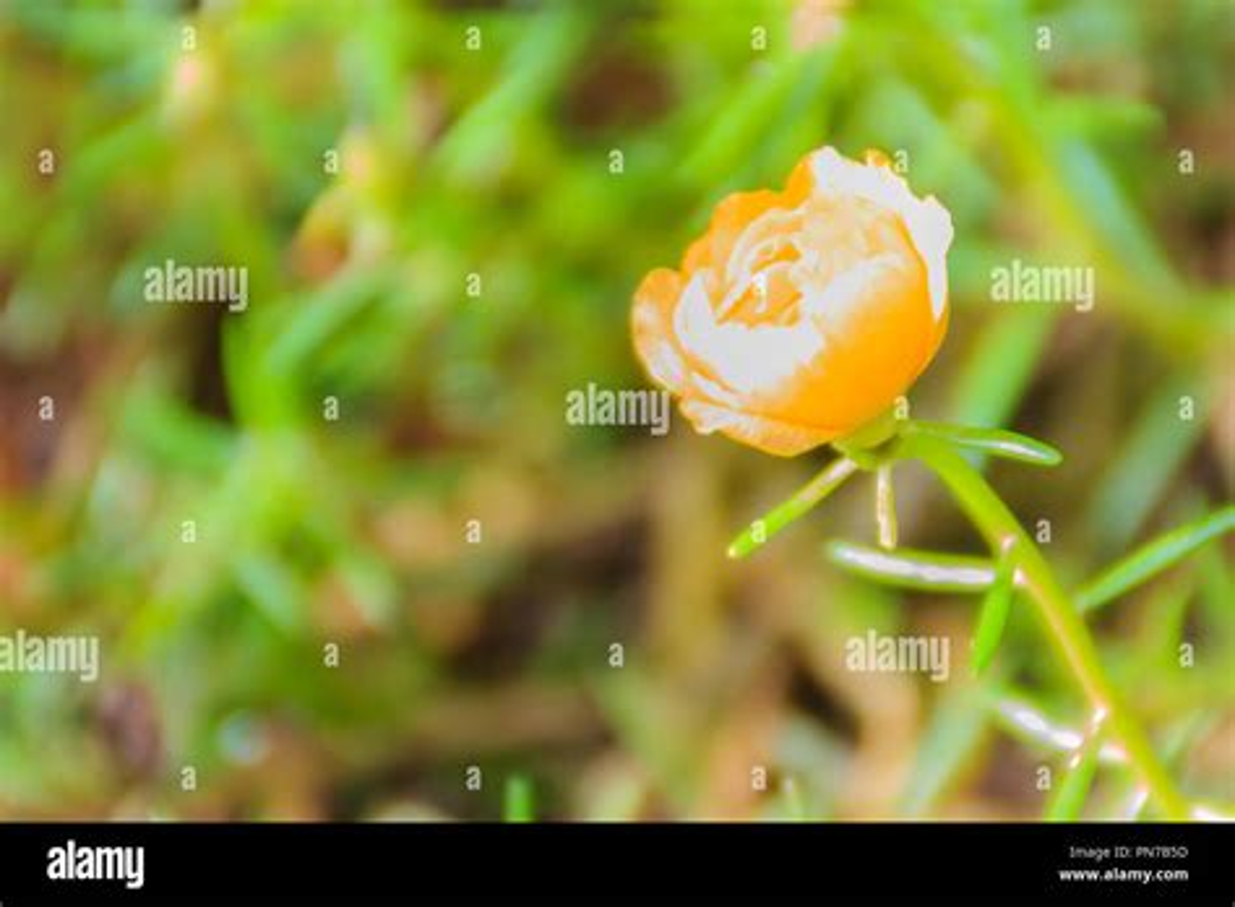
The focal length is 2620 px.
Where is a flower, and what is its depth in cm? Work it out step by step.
Pixel: (801, 306)
Edge pixels: (676, 394), (941, 207)
Apparent size = sqrt((941 - 676)^2 + (394 - 207)^2) = 324 px
Real size ≈ 3.0 cm
Distance from the camera = focal length * real size / apparent size = 2620 * 3.0 / 324 = 24.3 cm
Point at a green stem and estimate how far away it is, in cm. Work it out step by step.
Pixel: (1051, 611)
Edge pixels: (928, 436), (1186, 817)
Apparent size = sqrt((1186 - 928)^2 + (817 - 436)^2) = 460 px
Real size ≈ 4.3 cm
Distance from the camera = focal length * real size / apparent size = 2620 * 4.3 / 460 = 24.5 cm
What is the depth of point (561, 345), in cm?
33.5
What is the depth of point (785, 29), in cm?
29.9
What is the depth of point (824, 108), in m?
0.30
